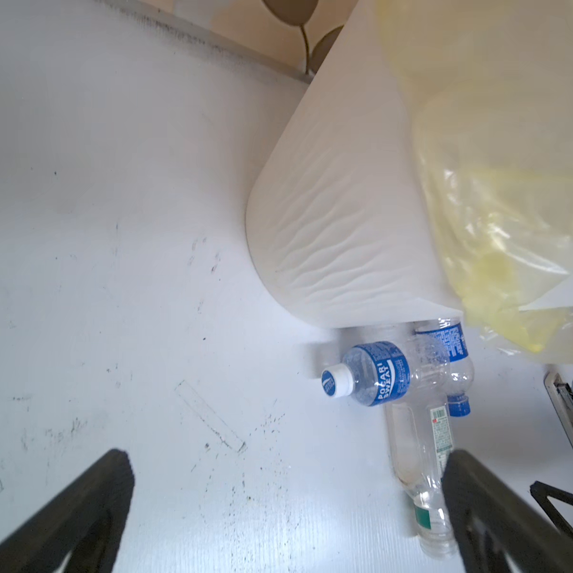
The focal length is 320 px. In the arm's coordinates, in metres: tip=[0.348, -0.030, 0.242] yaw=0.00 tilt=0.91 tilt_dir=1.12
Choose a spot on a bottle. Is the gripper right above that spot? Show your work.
Bottle: at (380, 368)
Where the gripper would land: (166, 422)
Offset right in the image ≈ 0.194 m
Offset up in the image ≈ 0.045 m
Image right, in the arm's axes = (cos(yaw), sin(yaw)) = (cos(0.00), sin(0.00)) = (1.000, 0.000)
Image up, in the arm's axes = (-sin(yaw), cos(yaw)) = (0.000, 1.000)
Move = offset right × image right + offset up × image up = 0.194 × (1.000, 0.000) + 0.045 × (0.000, 1.000) = (0.194, 0.045) m
Goal = tip + move = (0.348, -0.030) + (0.194, 0.045) = (0.542, 0.015) m
Length of the move = √(0.194² + 0.045²) = 0.199 m
Lined up (within 0.02 m)? 0.199 ≥ 0.02, so no
